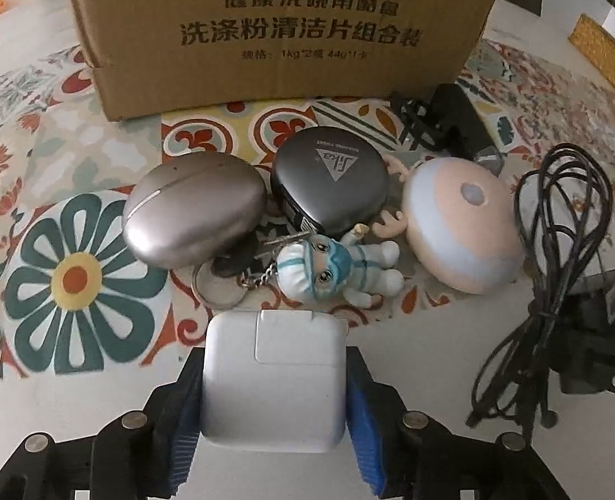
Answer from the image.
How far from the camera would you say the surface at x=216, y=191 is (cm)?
Around 13.2 cm.
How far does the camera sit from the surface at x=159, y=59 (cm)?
Around 13.9 cm.
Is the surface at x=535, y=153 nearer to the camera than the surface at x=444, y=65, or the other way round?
The surface at x=444, y=65.
